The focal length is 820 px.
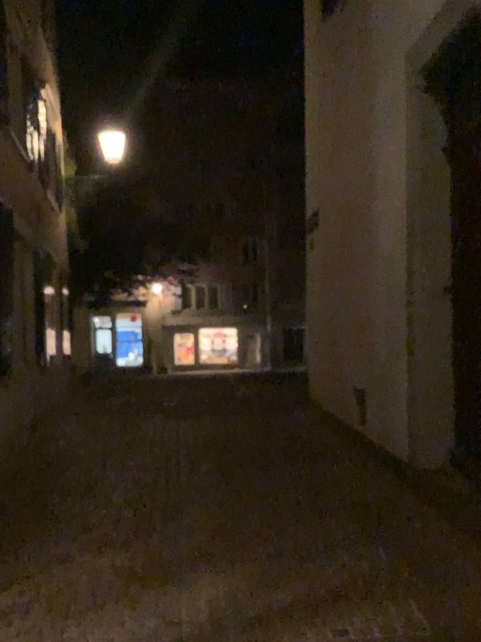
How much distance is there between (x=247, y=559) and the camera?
14.5 ft

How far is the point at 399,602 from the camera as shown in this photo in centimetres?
373

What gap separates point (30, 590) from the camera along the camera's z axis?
391cm

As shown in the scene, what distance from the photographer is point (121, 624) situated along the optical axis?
3.53 m
